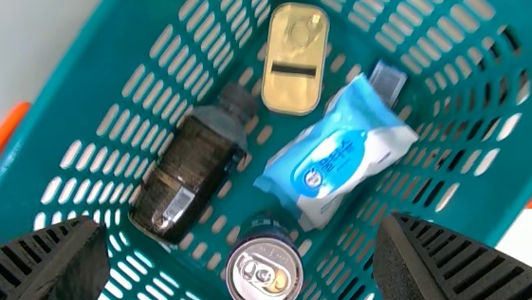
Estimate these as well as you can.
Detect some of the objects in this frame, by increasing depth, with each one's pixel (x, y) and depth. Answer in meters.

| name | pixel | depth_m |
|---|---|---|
| blue wipes packet | [357, 137] | 0.333 |
| dark plastic bottle | [210, 140] | 0.337 |

